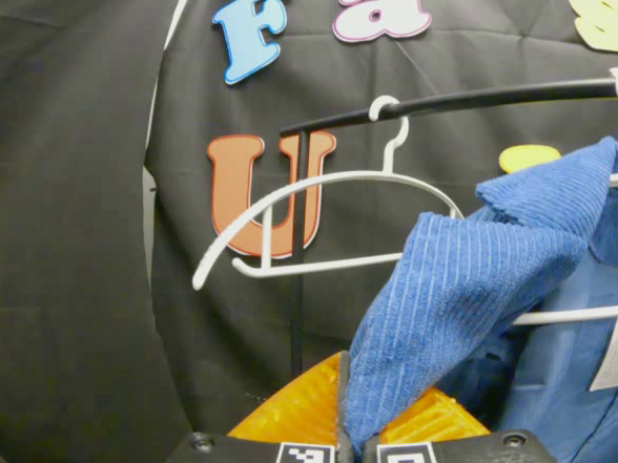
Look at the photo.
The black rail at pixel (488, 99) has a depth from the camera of 8.7 inches.
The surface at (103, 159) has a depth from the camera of 26.2 inches.
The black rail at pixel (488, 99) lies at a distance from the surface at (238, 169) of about 23.4 inches.
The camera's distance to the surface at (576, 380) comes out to 6.1 inches.
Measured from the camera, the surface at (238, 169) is 28.8 inches away.
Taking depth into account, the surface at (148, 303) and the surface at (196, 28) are 33.4 inches apart.
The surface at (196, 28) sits 29.8 inches from the camera.
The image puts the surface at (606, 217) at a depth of 5.8 inches.
